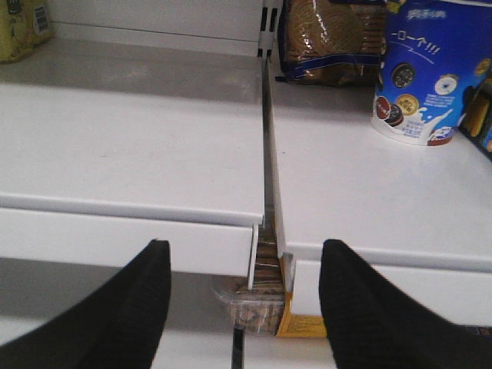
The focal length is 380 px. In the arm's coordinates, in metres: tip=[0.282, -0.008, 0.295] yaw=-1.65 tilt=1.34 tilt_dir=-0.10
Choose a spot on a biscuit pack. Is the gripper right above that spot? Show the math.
Biscuit pack: at (436, 63)
Going straight down, the gripper lands at: (234, 343)
Offset right in the picture ≈ 0.131 m
Offset up in the picture ≈ 0.176 m
Picture right, in the arm's axes = (cos(yaw), sin(yaw)) = (cos(-1.65), sin(-1.65)) = (-0.079, -0.997)
Picture up, in the arm's axes = (-sin(yaw), cos(yaw)) = (0.997, -0.079)
Move = offset right · picture right + offset up · picture up = 0.131 · (-0.079, -0.997) + 0.176 · (0.997, -0.079) = (0.165, -0.145) m
New position = tip + move = (0.282, -0.008) + (0.165, -0.145) = (0.447, -0.153) m
Distance to move = √(0.165² + (-0.145)²) = 0.220 m
Lined up (within 0.02 m)? 0.220 ≥ 0.02, so no
